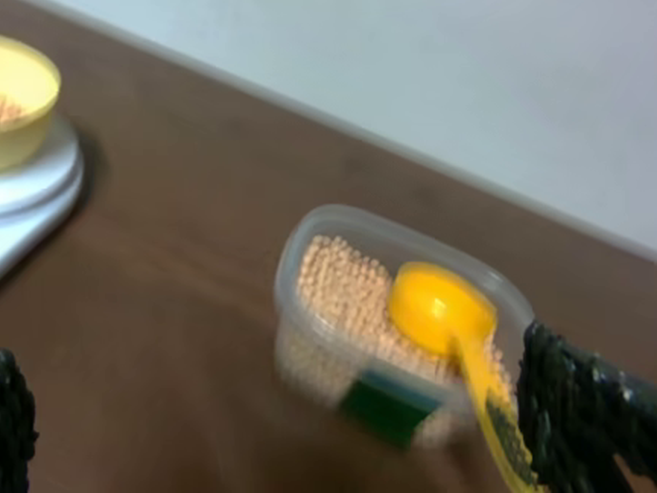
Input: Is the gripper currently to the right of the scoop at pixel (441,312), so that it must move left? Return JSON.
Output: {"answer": false}
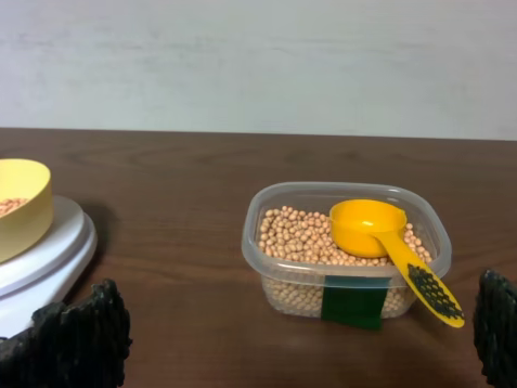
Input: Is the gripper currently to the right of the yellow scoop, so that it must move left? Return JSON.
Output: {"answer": false}
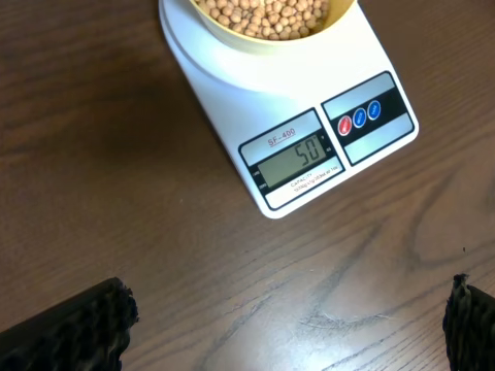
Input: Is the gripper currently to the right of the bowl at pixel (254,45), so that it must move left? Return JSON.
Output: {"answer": true}
